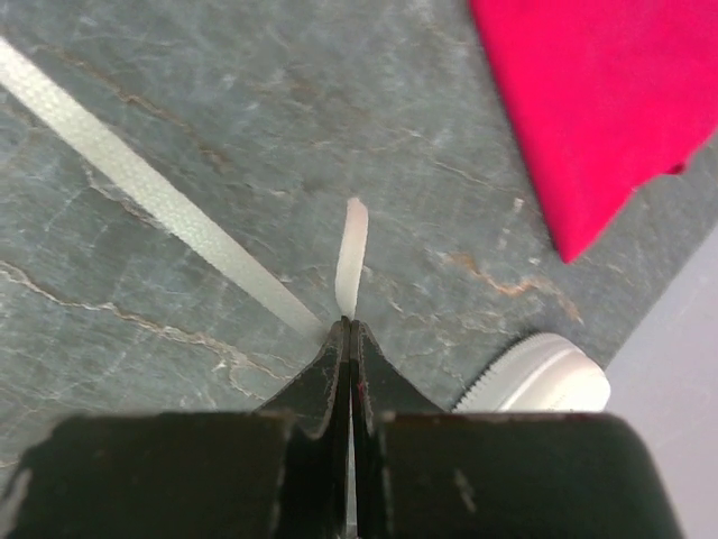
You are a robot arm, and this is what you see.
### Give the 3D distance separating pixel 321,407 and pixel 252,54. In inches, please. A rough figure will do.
roughly 5 inches

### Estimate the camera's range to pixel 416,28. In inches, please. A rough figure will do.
7 inches or so.

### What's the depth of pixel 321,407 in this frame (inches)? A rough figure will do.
About 3 inches from the camera.

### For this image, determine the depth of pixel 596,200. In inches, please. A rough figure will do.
11 inches from the camera.

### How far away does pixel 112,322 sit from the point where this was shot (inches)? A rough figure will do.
6 inches, roughly.

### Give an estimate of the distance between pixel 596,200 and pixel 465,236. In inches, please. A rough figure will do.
Roughly 4 inches in a straight line.

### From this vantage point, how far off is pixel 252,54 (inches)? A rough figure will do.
Somewhere near 6 inches.

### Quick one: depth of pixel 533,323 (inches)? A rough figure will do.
I'd estimate 12 inches.

